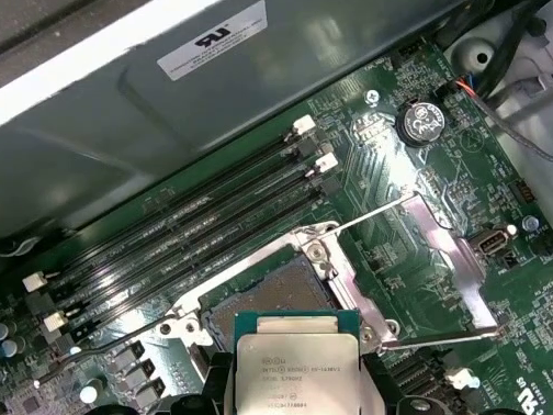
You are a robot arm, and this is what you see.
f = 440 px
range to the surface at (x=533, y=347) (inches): 8.6
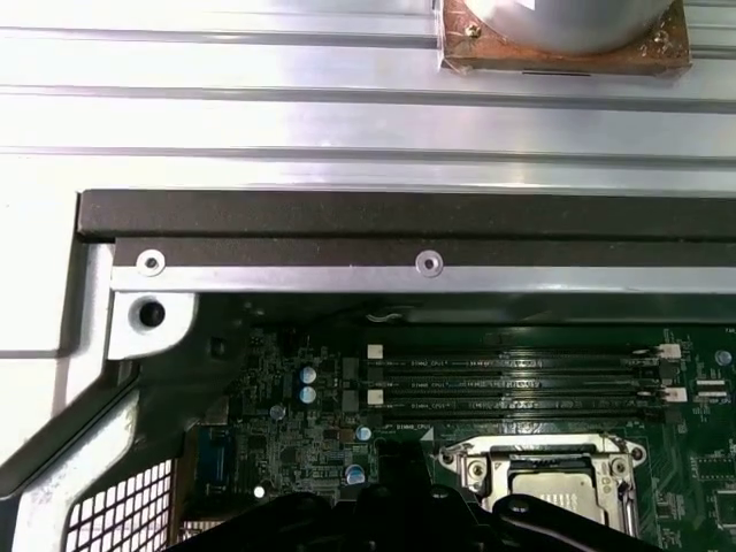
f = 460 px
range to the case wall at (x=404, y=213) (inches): 3.3
